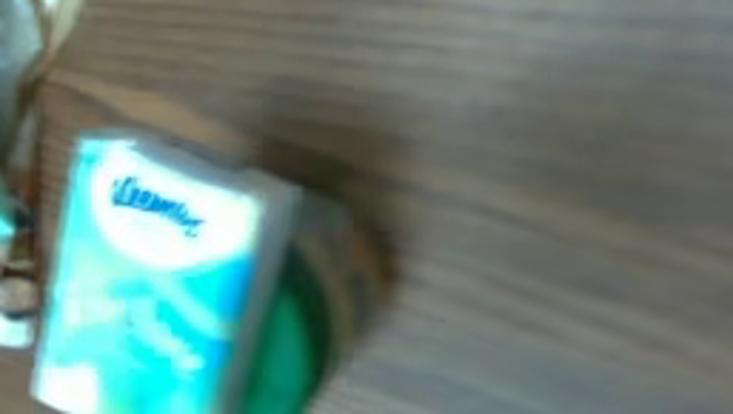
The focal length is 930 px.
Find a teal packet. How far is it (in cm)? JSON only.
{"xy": [215, 272], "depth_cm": 21.9}
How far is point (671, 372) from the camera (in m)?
0.287
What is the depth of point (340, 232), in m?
0.293
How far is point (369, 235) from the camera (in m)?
0.312
